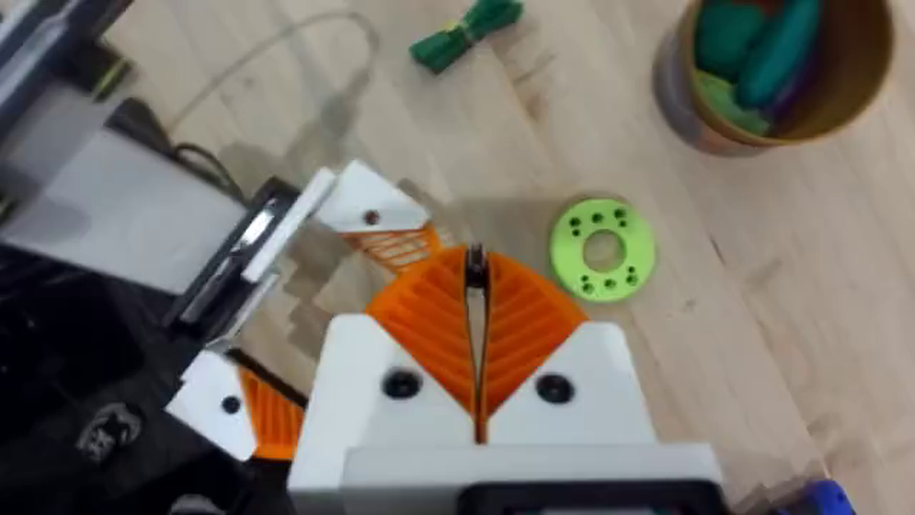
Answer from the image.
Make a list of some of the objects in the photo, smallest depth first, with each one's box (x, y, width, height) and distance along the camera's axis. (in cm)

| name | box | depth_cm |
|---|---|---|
| brown cup | [656, 0, 238, 154] | 37.2 |
| dark green object | [736, 0, 85, 109] | 37.2 |
| dark green object | [696, 0, 70, 82] | 38.6 |
| dark green object | [410, 0, 113, 74] | 42.7 |
| lime green plastic ring | [550, 199, 105, 103] | 44.1 |

